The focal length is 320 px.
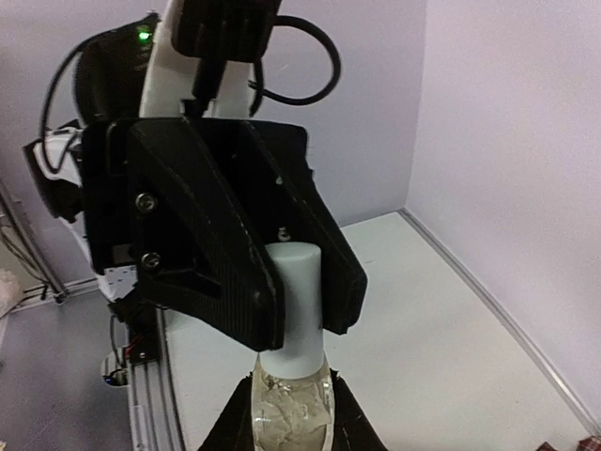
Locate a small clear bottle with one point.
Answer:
(291, 418)

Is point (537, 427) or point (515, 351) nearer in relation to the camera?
point (537, 427)

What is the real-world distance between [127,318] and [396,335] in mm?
538

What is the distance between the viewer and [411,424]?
47.2 centimetres

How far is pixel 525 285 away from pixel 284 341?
0.758 meters

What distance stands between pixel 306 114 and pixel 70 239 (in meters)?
0.650

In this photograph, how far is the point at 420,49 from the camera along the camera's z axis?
677 mm

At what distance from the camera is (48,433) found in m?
0.438

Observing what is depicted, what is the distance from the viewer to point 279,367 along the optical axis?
7.5 centimetres

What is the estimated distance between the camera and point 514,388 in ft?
1.587

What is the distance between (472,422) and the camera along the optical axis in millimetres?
451

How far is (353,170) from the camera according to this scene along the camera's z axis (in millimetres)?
821

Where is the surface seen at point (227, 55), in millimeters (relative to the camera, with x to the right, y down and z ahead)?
(-23, -60, 102)

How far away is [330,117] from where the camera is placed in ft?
2.352

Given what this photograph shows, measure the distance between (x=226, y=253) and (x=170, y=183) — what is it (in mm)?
30

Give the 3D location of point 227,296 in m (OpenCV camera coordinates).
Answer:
(-0.015, 0.016, 0.071)

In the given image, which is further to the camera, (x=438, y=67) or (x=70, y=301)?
(x=70, y=301)
